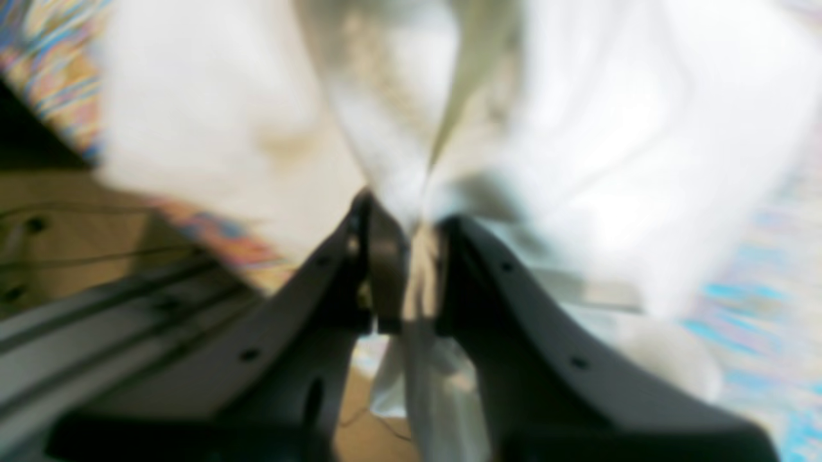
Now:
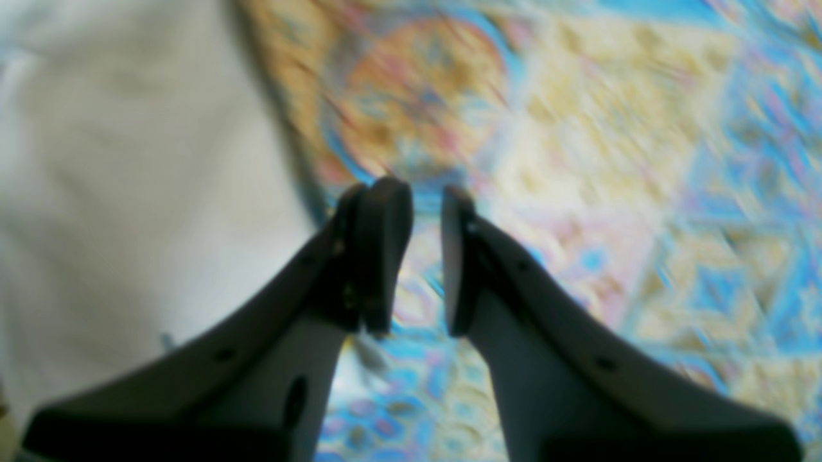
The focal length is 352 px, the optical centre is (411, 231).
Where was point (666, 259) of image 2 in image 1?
out of view
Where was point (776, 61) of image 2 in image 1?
out of view
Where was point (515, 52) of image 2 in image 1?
out of view
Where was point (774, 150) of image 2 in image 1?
out of view
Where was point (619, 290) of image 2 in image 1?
out of view
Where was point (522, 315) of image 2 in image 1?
on the gripper
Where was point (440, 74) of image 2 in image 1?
out of view
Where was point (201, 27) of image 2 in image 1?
out of view
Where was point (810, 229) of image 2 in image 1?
out of view
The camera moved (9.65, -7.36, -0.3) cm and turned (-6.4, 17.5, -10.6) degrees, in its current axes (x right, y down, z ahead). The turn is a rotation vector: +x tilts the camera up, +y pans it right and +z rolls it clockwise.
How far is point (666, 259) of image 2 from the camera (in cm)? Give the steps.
In image 1: out of view, so can't triangulate
Depth by eye ~ 18.1 cm
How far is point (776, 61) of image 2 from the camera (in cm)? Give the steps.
In image 1: out of view, so can't triangulate
Depth by eye ~ 15.3 cm
